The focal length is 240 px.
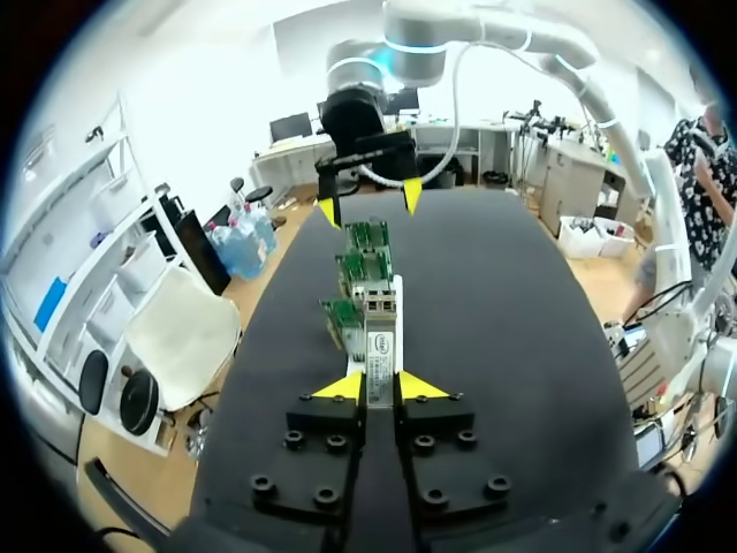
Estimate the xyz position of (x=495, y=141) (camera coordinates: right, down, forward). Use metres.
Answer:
(1.362, -1.648, 2.254)

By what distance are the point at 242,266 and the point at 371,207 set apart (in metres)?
1.53

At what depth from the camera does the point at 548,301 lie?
371 mm

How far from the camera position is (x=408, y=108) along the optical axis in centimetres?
216.7

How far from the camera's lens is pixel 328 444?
0.203 ft

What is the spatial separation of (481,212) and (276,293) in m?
0.57

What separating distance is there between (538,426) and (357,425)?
0.997 ft

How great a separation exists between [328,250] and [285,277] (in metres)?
0.12

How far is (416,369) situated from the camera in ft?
1.08

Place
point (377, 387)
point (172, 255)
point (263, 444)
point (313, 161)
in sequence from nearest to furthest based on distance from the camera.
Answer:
point (377, 387) → point (263, 444) → point (172, 255) → point (313, 161)

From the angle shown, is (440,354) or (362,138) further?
(440,354)

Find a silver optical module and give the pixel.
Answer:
(380, 350)

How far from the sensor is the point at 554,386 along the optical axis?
0.26 m

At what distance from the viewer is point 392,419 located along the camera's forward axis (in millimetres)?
278

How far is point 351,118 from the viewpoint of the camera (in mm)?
240

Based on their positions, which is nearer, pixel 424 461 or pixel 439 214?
pixel 424 461

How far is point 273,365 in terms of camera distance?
0.36 meters

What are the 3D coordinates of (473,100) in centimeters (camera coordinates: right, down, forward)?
(111.3, -213.5, 210.8)
